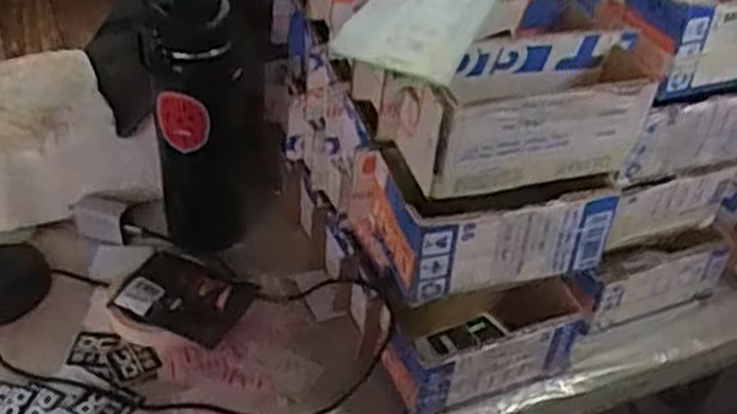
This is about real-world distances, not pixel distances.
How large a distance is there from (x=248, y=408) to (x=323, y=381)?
0.223ft

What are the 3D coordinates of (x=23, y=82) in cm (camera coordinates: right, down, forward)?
(-35.2, -12.7, 86.6)

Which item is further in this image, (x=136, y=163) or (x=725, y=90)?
(x=136, y=163)

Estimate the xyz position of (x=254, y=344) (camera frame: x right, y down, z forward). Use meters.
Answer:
(-0.102, 0.123, 0.757)

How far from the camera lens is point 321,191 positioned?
0.80 m

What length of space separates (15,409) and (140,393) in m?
0.10

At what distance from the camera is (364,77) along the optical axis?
1.978ft

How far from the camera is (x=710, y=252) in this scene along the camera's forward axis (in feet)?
2.57

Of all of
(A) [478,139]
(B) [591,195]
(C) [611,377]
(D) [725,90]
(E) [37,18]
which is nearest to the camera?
(A) [478,139]

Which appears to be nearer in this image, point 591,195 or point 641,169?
point 591,195

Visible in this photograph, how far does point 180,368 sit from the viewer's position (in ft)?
2.40

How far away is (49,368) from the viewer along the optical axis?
0.73 meters

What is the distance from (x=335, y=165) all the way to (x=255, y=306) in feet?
0.53

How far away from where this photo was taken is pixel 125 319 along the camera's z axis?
761 mm

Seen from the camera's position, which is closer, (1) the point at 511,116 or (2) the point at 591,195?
(1) the point at 511,116

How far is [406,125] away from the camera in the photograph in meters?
0.56

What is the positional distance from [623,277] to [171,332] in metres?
0.41

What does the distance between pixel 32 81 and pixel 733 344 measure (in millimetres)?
744

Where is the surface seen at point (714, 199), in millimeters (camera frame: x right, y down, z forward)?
(318, -7, 774)

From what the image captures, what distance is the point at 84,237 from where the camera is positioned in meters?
0.85

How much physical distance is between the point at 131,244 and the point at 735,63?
0.57 metres

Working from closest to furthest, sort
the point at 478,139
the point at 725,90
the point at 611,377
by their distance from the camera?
the point at 478,139 < the point at 725,90 < the point at 611,377

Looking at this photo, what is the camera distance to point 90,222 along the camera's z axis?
849 millimetres
